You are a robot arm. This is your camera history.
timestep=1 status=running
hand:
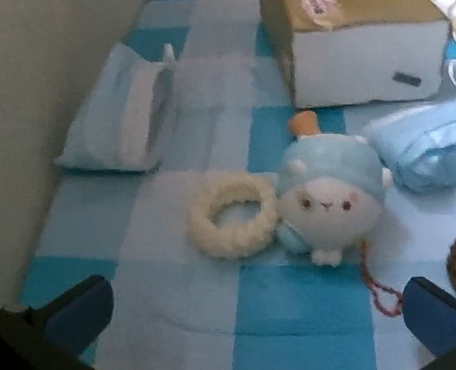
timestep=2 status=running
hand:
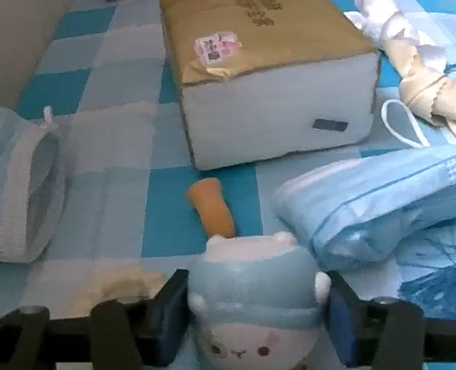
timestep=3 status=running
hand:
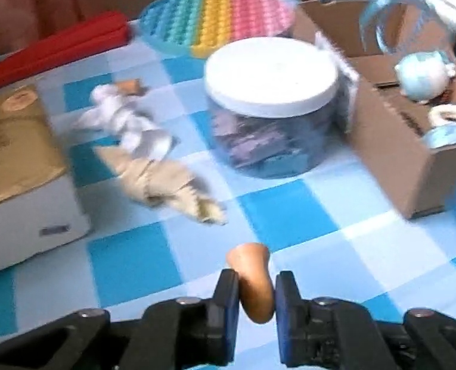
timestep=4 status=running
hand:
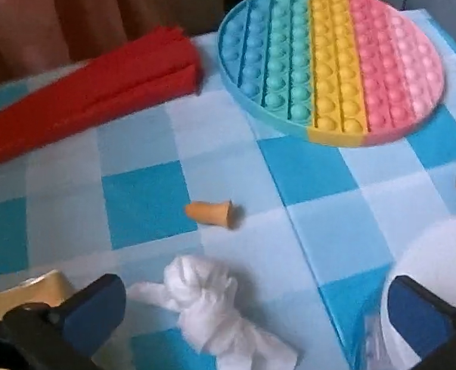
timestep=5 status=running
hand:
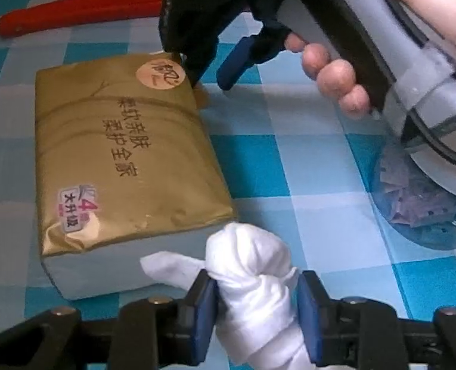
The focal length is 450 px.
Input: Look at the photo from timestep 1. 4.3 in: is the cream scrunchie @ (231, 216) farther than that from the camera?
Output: yes
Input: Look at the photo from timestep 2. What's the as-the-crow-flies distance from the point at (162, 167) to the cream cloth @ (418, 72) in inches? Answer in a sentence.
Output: The Euclidean distance from the point at (162, 167) to the cream cloth @ (418, 72) measures 5.9 in.
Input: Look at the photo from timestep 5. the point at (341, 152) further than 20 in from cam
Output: no
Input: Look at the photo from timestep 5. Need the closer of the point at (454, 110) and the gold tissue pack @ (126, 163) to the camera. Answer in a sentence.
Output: Between the point at (454, 110) and the gold tissue pack @ (126, 163), the one more in the foreground is the point at (454, 110).
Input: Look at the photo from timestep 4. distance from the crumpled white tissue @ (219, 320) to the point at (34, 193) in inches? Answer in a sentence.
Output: The crumpled white tissue @ (219, 320) and the point at (34, 193) sit about 6.4 in from each other.
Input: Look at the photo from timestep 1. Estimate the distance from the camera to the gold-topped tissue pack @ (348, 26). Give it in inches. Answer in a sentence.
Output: Looking through the camera, the gold-topped tissue pack @ (348, 26) is about 8.4 in away.
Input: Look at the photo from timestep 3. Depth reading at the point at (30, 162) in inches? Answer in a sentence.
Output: The scene depth at the point at (30, 162) is 10.2 in.
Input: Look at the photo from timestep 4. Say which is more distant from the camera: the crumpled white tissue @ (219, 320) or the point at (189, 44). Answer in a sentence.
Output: For the crumpled white tissue @ (219, 320) versus the point at (189, 44), the deeper object is the point at (189, 44).
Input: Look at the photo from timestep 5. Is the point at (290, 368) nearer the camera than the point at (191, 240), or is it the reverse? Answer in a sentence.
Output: Of the point at (290, 368) and the point at (191, 240), the one in front from the camera's view is the point at (290, 368).
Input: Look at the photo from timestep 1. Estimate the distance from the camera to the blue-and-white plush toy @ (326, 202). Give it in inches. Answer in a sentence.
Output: The distance between the lens and the blue-and-white plush toy @ (326, 202) is 6.4 in.
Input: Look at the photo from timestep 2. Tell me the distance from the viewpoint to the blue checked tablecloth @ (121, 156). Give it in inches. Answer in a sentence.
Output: The z-distance from the camera to the blue checked tablecloth @ (121, 156) is 9.3 in.
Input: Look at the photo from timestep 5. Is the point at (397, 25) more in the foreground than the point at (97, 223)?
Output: yes
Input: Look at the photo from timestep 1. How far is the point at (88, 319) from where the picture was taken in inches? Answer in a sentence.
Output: The range from the camera to the point at (88, 319) is 4.7 in.
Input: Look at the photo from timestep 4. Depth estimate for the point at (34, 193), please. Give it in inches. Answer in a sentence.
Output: The distance between the lens and the point at (34, 193) is 11.1 in.
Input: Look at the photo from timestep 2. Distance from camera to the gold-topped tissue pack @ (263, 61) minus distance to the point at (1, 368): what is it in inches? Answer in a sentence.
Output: Measured from the camera, the gold-topped tissue pack @ (263, 61) sits behind the point at (1, 368) by 4.7 in.
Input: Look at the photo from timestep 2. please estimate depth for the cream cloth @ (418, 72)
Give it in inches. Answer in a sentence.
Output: Along the camera's viewing axis, the cream cloth @ (418, 72) is 9.0 in out.
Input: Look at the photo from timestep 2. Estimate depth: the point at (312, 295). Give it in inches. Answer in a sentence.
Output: The distance from the camera to the point at (312, 295) is 4.9 in.
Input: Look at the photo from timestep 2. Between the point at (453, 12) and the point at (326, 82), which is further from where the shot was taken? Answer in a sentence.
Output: Of the point at (326, 82) and the point at (453, 12), the more distant from the viewpoint is the point at (453, 12).
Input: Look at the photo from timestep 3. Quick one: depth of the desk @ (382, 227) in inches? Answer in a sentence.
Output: The scene depth at the desk @ (382, 227) is 11.3 in.
